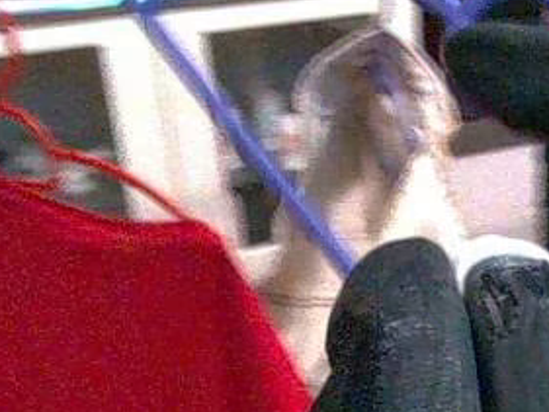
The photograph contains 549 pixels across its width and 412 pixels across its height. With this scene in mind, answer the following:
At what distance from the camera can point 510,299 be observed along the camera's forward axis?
0.251 ft

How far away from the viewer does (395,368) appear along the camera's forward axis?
6.6 centimetres

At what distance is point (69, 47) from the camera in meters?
0.88

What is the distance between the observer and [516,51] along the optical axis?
0.19 m

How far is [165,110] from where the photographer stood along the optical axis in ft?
3.02

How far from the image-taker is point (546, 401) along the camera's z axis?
63 millimetres

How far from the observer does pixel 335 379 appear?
2.78 inches

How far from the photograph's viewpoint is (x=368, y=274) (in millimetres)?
83

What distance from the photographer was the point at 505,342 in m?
0.07
